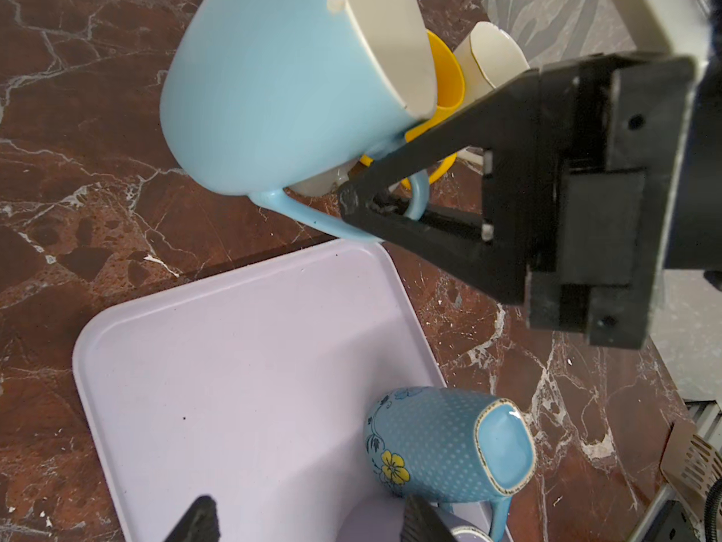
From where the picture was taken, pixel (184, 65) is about 14.5 cm away.
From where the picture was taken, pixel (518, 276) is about 13.8 cm away.
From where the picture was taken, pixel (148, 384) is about 23.9 cm away.
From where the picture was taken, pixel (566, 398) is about 46.9 cm away.
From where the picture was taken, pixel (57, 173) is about 25.3 cm away.
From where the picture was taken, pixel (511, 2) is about 71.2 cm away.
